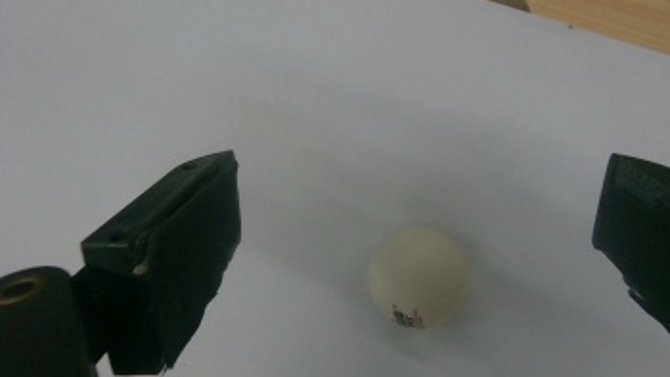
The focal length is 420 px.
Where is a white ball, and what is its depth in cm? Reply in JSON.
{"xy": [418, 270], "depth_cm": 15.7}
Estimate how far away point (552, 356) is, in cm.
17.7
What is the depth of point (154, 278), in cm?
6.1
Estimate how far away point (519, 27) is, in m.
0.255
